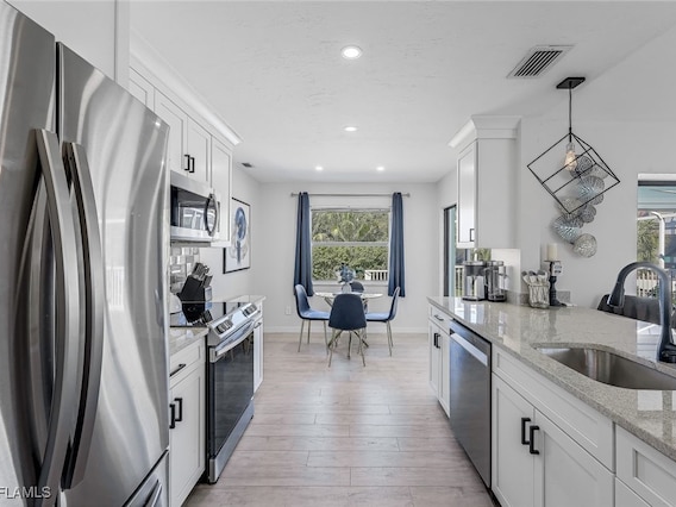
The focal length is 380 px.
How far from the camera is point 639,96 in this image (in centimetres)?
257

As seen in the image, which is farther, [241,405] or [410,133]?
[410,133]

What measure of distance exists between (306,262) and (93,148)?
5.13 metres

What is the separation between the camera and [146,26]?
1.81m

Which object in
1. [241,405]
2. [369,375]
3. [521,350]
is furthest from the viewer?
[369,375]

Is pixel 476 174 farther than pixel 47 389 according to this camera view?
Yes

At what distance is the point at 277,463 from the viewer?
240 cm

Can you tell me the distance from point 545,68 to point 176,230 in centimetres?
226

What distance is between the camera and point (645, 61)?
2.12 metres

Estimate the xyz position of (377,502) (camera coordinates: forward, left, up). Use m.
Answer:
(2.01, -0.21, -1.31)

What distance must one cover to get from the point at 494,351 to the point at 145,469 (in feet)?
5.25

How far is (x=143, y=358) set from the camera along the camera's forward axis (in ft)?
3.43

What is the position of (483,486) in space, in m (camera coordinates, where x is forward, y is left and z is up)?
(2.14, -0.83, -1.32)

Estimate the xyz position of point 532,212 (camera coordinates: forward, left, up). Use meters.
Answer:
(2.99, -1.54, 0.33)

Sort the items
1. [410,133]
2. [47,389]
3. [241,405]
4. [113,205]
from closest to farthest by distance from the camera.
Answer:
1. [47,389]
2. [113,205]
3. [241,405]
4. [410,133]

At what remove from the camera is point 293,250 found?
6.12 metres

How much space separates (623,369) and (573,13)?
5.13 feet

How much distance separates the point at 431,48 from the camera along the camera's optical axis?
1.95 meters

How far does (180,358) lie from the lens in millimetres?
1829

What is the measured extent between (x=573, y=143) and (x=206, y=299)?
3.10 metres

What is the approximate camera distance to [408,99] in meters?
2.62

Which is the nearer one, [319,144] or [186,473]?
[186,473]

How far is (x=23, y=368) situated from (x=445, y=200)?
5358mm
